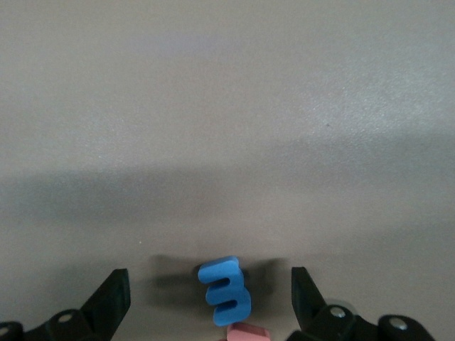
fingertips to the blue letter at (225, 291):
1.4 cm
